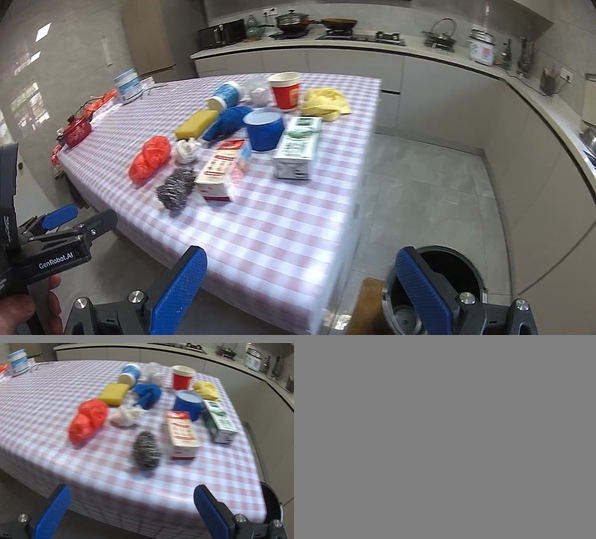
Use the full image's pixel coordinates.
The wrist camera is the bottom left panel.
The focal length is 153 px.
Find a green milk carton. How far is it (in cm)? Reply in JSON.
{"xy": [219, 420], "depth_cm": 29.9}
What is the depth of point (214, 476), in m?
0.240
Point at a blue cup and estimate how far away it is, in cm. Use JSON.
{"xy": [188, 403], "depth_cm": 32.9}
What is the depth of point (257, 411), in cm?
147.5
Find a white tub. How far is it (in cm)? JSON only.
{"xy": [18, 363], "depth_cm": 66.9}
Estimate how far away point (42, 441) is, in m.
0.299
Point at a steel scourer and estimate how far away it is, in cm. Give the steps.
Position in the image: (146, 452)
Edge pixels: (132, 456), (158, 446)
Span in the image = sqrt((158 - 132)^2 + (456 - 446)^2) = 28 px
True span ≈ 4.5 cm
Distance = focal length * true span / span in the image = 153 * 4.5 / 28 = 24.6 cm
